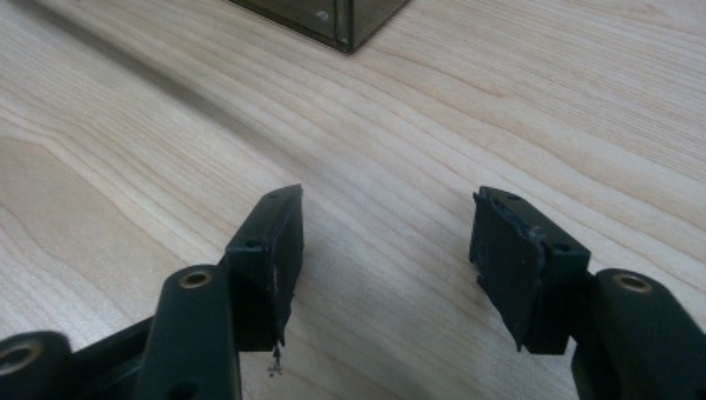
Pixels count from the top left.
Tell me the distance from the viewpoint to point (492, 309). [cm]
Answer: 10.2 cm
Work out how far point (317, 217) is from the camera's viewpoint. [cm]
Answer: 11.6 cm
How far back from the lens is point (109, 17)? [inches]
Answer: 6.6 in
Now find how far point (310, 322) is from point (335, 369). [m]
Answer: 0.014 m
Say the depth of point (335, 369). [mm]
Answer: 94 mm
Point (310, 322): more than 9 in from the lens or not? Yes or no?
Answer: No
